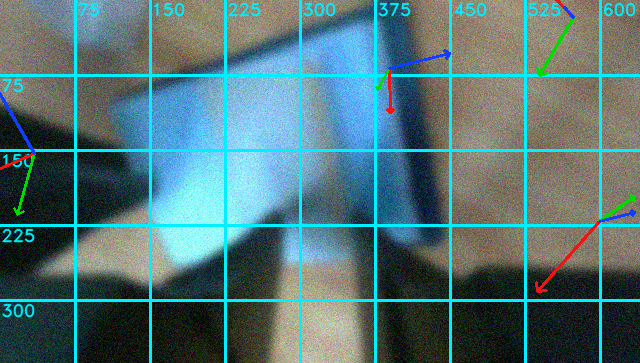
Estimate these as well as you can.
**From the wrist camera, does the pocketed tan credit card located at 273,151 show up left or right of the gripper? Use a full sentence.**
In the photo, the pocketed tan credit card located at 273,151 is found to the left of the gripper.

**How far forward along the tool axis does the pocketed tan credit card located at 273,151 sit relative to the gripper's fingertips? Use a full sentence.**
Along the gripper's pointing direction, the pocketed tan credit card located at 273,151 lies ahead of the fingertips by 2.2 cm.

